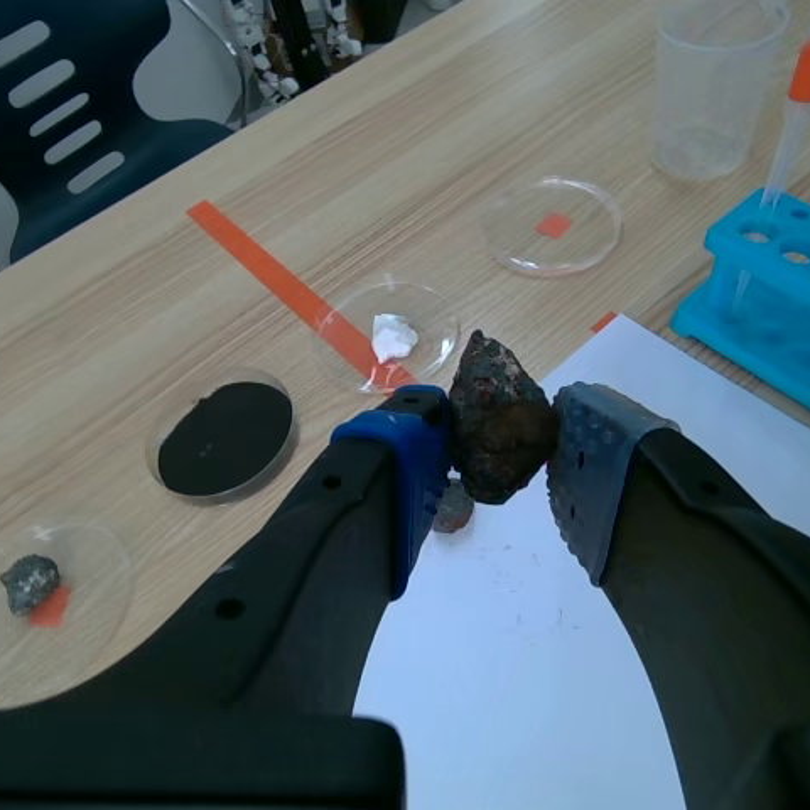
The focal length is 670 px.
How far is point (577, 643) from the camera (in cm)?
29.3
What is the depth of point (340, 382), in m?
0.400
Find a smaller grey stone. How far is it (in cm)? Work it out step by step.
Location: (32, 581)
Edges: (14, 566), (44, 600)
Size in the image = sqrt((44 - 14)**2 + (600 - 566)**2) = 45 px
Real size ~ 2.3 cm
Distance from the camera = focal length * real size / size in the image = 670 * 2.3 / 45 = 34.2 cm
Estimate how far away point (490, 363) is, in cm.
13.4
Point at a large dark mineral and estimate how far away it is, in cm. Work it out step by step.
Location: (505, 422)
Edges: (454, 378), (533, 475)
Size in the image = sqrt((533 - 454)**2 + (475 - 378)**2) = 125 px
Real size ~ 2.6 cm
Distance from the camera = focal length * real size / size in the image = 670 * 2.6 / 125 = 13.9 cm
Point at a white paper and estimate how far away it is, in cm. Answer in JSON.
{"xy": [505, 670], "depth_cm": 29.1}
